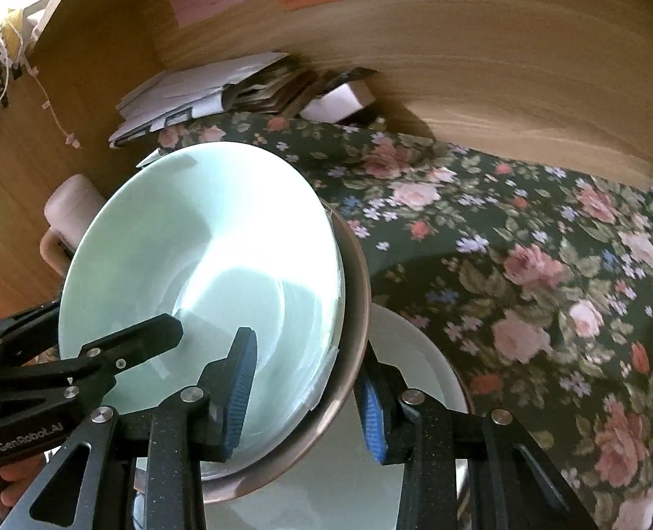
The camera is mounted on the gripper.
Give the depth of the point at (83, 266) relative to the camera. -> 12.8 cm
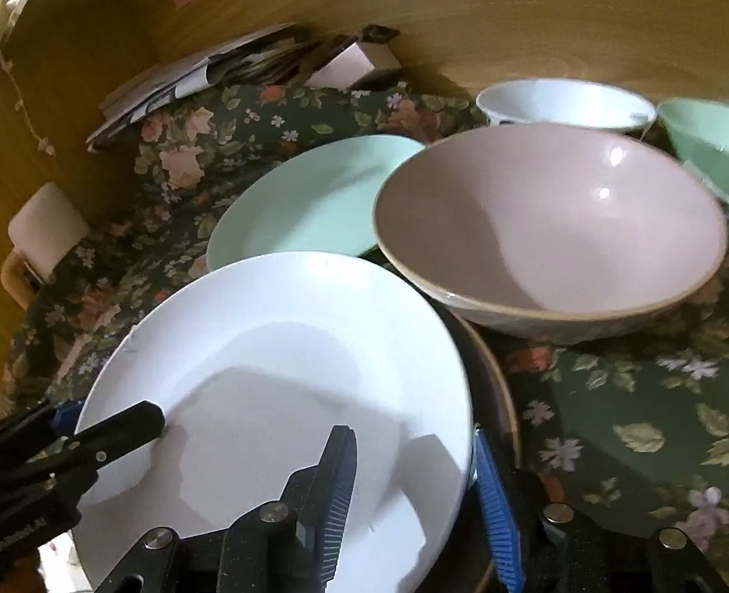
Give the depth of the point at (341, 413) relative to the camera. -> 14.7 cm
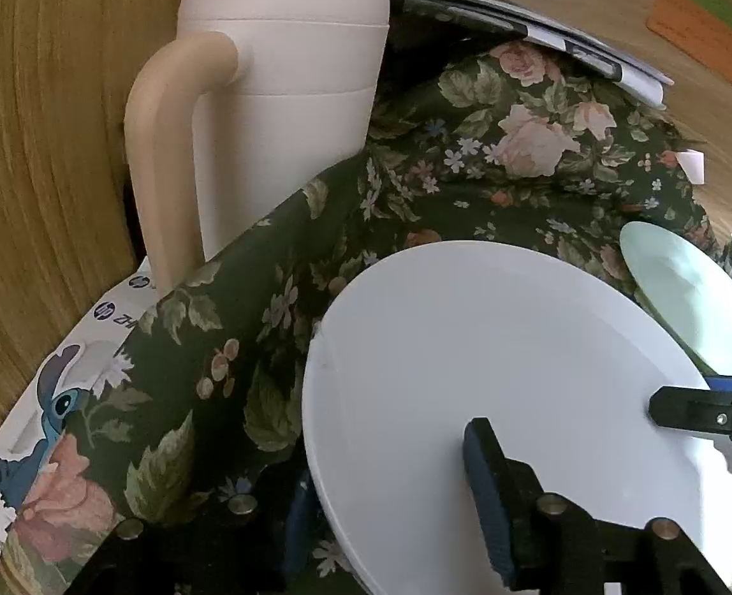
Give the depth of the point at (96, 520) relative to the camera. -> 6.7 cm
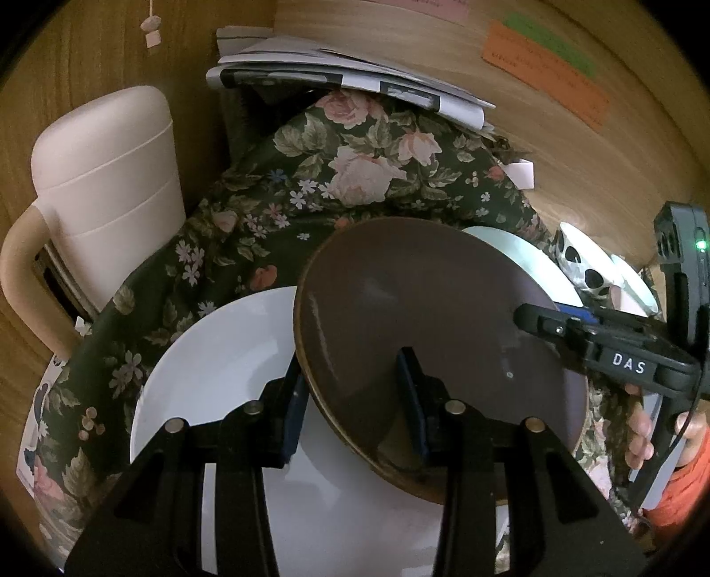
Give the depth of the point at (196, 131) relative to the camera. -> 17.9 cm
